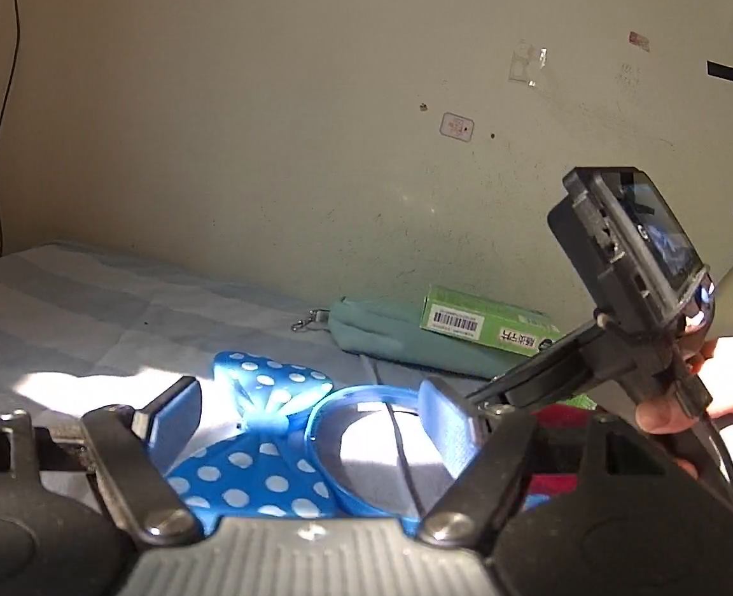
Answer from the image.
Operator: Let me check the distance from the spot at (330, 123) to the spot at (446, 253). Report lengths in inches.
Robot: About 6.9in
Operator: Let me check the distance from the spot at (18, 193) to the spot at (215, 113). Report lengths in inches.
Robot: About 10.7in
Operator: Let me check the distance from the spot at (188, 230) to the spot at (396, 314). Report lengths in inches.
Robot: About 9.4in
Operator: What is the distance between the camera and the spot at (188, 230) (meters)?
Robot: About 0.471m
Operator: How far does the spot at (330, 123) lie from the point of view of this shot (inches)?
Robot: About 17.4in
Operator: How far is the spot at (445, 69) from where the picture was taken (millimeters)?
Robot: About 426mm
